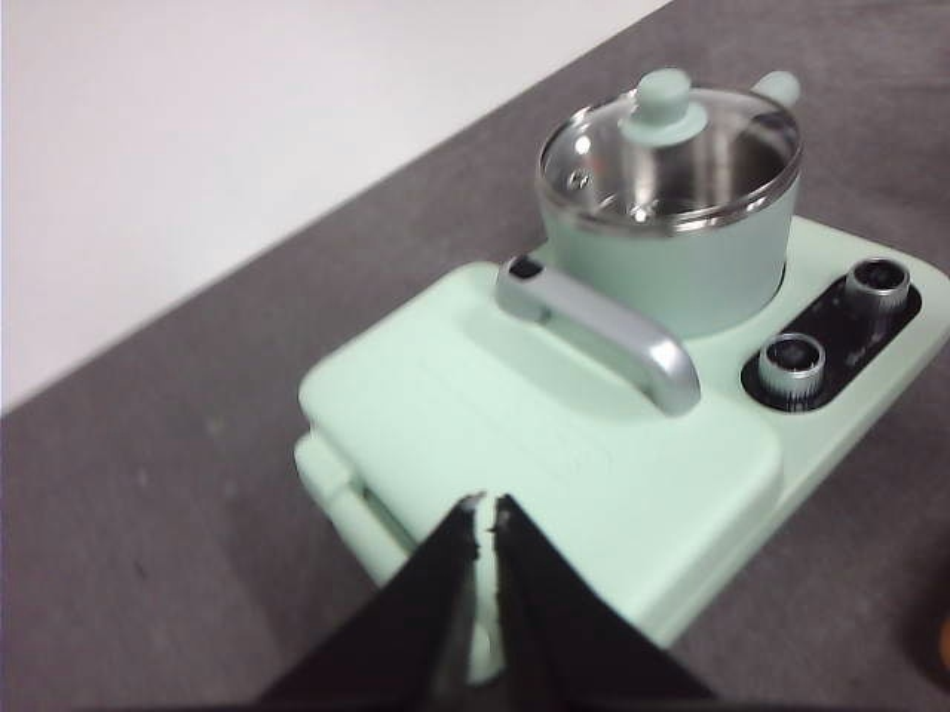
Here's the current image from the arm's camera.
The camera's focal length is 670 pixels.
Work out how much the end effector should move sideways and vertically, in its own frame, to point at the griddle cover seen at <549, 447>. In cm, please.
right: 3.2 cm, down: 9.6 cm
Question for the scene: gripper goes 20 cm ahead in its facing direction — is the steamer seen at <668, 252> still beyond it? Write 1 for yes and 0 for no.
1
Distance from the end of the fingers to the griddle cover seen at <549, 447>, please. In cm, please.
22.9 cm
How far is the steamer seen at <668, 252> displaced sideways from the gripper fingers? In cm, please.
right: 10.1 cm
